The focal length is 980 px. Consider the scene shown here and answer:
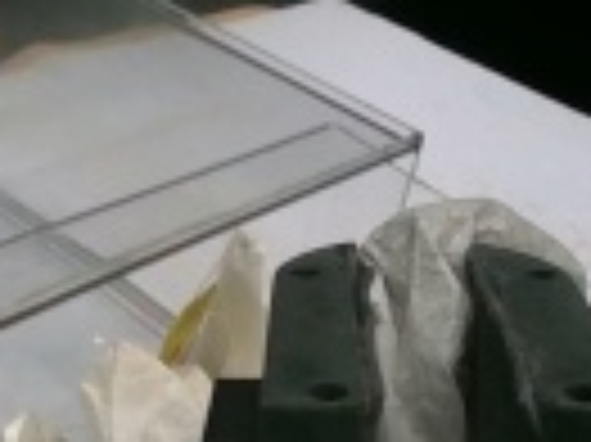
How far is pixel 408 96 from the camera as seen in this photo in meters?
0.566

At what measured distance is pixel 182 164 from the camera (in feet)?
1.043

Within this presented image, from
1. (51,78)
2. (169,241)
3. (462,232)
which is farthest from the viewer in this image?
(51,78)

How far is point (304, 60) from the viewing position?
1.909 ft

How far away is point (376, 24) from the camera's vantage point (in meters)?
0.657

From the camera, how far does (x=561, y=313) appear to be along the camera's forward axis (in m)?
0.089

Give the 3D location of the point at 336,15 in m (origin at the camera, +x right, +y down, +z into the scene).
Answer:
(0.027, -0.135, 0.654)

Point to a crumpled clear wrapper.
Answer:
[421,390]

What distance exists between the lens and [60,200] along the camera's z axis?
370mm

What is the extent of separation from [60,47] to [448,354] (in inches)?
10.81

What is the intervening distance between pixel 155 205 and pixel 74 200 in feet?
0.528

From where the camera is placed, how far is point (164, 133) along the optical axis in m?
0.320

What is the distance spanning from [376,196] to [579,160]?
0.314 meters

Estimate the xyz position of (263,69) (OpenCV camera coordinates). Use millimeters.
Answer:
(-9, -43, 282)

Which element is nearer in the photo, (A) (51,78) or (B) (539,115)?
(A) (51,78)

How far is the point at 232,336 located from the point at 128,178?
12.5 cm

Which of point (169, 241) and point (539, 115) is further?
point (539, 115)

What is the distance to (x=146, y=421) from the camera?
21.1cm
